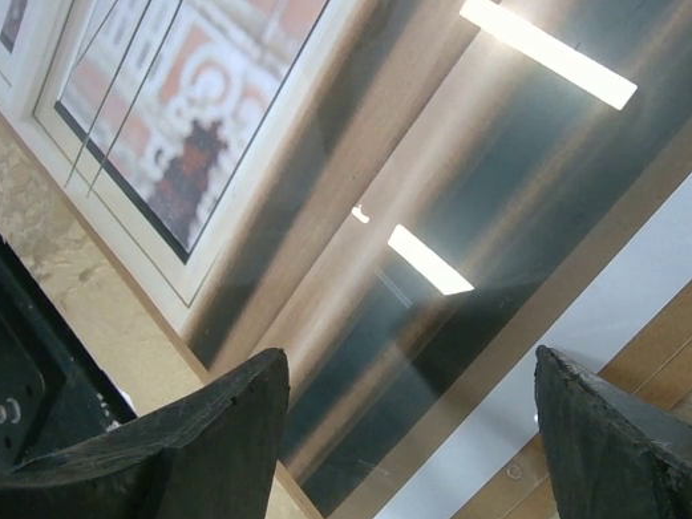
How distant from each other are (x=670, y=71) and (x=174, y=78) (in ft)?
0.552

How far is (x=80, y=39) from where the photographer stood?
0.253m

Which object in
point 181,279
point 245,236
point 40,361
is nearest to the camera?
point 245,236

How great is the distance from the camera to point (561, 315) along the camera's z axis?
144mm

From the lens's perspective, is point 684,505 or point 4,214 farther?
point 4,214

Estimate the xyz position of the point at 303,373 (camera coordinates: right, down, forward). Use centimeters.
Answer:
(-1.4, 3.9, 19.7)

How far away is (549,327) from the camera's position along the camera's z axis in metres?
0.146

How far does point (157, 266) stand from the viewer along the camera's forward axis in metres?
0.236

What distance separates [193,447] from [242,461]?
0.026 m

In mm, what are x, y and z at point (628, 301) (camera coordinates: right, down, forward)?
(69, 10, 134)

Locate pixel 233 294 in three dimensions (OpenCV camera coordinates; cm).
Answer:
(-4.0, 1.2, 21.3)

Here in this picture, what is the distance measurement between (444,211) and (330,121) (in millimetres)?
48

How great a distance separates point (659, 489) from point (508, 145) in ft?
0.327

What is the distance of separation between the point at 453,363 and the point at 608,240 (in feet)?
0.183

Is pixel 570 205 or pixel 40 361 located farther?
pixel 40 361

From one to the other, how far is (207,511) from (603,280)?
10.2 centimetres

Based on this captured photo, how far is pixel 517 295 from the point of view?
0.150m

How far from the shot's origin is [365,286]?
7.04 inches

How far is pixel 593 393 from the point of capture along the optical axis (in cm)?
10.1

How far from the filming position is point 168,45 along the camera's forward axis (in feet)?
0.725

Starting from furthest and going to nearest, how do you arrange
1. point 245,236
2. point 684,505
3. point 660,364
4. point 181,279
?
point 181,279 → point 245,236 → point 660,364 → point 684,505

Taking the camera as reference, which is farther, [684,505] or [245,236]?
[245,236]

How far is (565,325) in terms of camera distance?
0.144m
